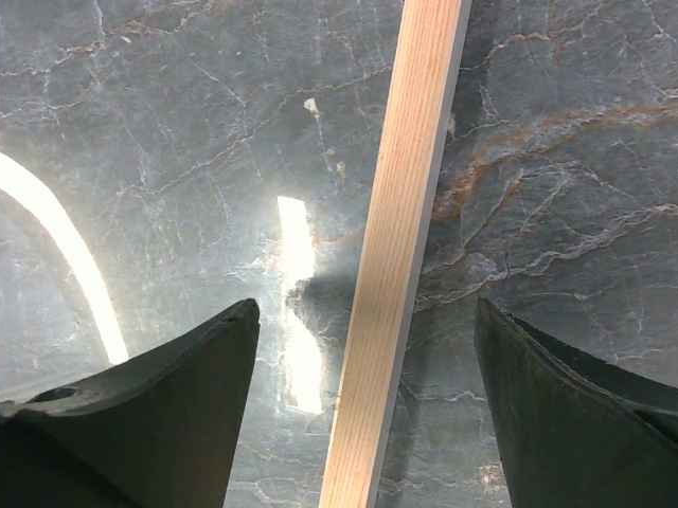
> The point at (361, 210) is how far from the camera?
around 16.1cm
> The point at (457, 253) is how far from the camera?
around 15.1cm
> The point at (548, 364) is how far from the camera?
around 8.7cm
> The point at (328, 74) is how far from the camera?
around 16.0cm
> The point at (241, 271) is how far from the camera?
around 18.0cm
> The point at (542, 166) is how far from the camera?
around 13.9cm
